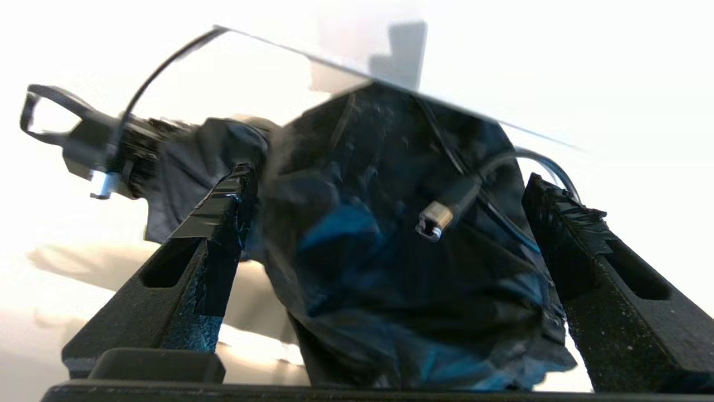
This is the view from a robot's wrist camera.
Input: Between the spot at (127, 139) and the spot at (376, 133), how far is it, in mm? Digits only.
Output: 126
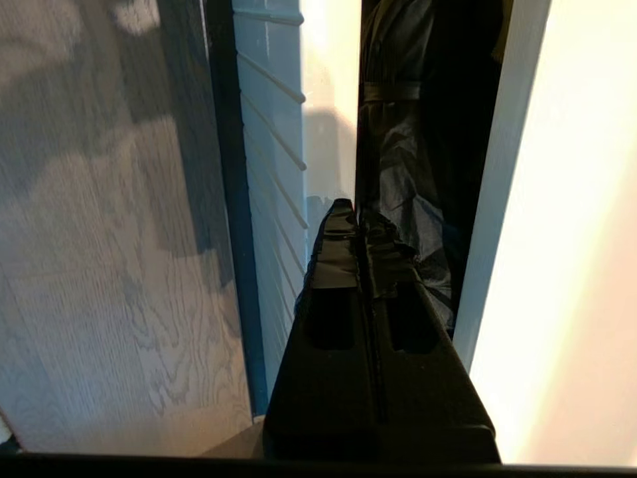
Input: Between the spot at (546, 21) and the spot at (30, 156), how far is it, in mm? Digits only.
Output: 531
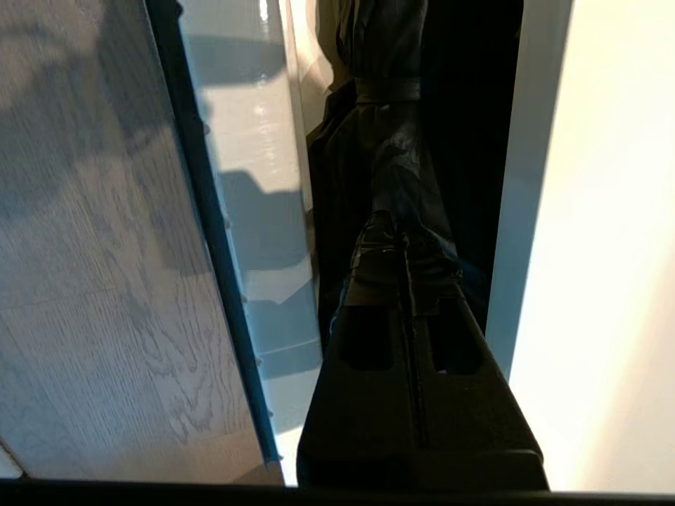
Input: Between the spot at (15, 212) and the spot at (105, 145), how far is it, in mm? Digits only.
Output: 120
